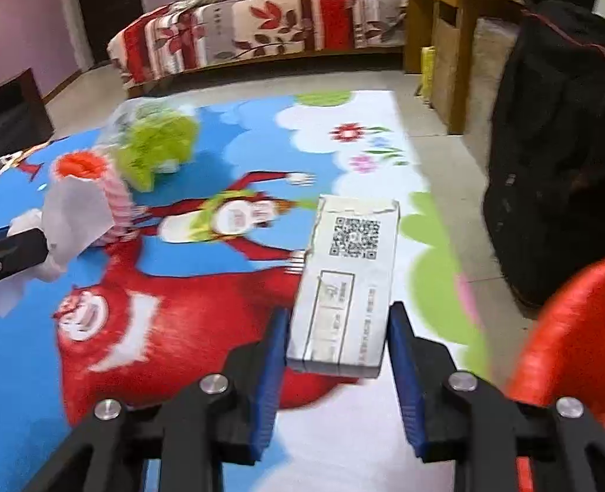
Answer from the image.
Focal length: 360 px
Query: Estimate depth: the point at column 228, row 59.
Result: The camera is 1.971 meters from the point at column 228, row 59.
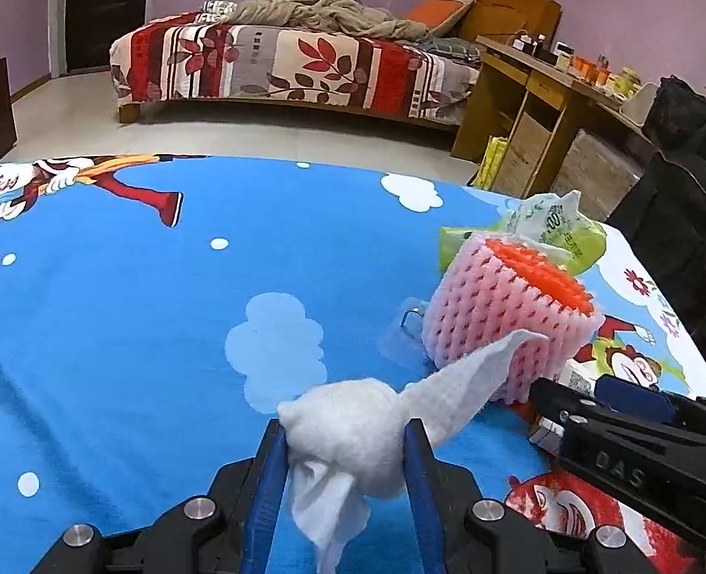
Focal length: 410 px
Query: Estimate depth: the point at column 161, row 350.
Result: The camera is 0.200 meters from the point at column 161, row 350.
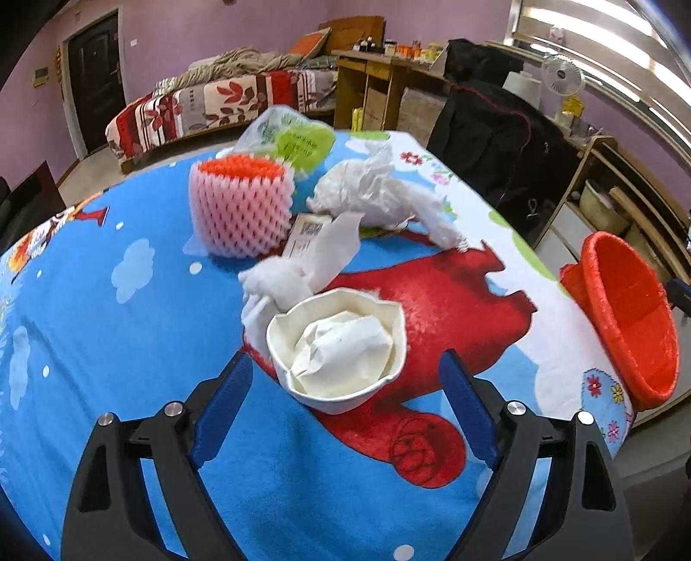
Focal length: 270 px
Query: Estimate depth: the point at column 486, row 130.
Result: The camera is 0.632 meters from the point at column 486, row 130.
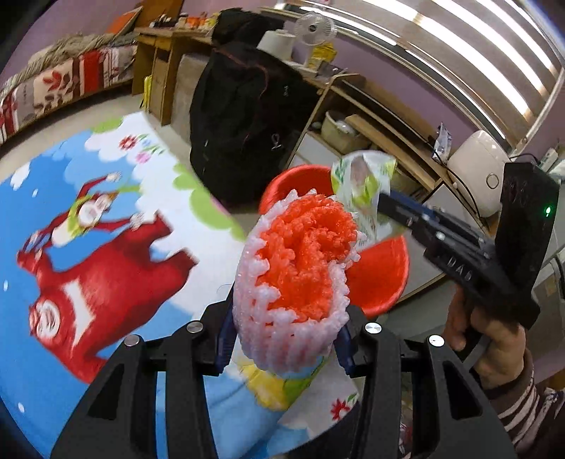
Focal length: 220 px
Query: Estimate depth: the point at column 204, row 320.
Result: The camera is 0.082 meters from the point at column 204, row 320.
